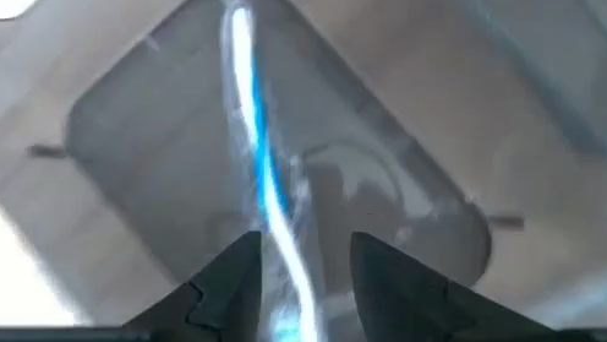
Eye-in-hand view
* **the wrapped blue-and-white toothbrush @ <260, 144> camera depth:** 16.1 cm
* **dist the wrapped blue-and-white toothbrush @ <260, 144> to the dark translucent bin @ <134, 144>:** 5.9 cm
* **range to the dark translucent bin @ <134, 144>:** 17.1 cm
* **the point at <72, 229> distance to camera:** 17.1 cm
